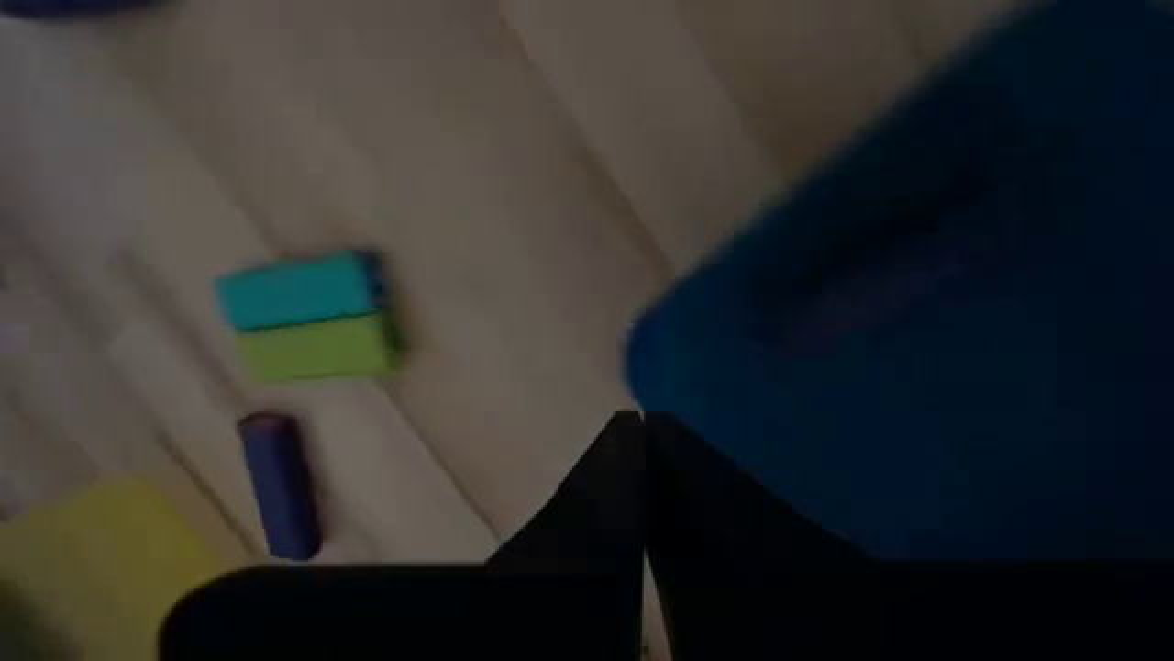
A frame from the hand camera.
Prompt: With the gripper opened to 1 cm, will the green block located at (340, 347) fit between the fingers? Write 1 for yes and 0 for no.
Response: 0

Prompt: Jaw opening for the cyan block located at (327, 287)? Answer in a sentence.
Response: The real width of the cyan block located at (327, 287) is roughly 2.4 cm.

